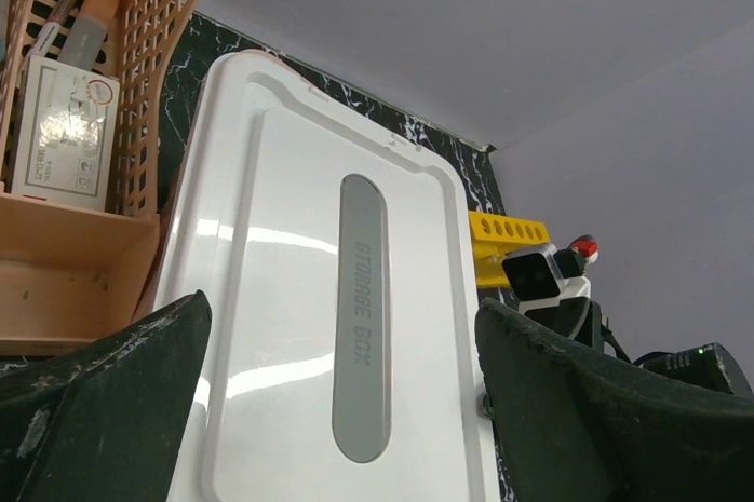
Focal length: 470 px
Which direction and how far sideways to align the fingertips with the white lid at [321, 425] (cm)? Answer in JSON. Use signs: + is left.
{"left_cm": 1.1}
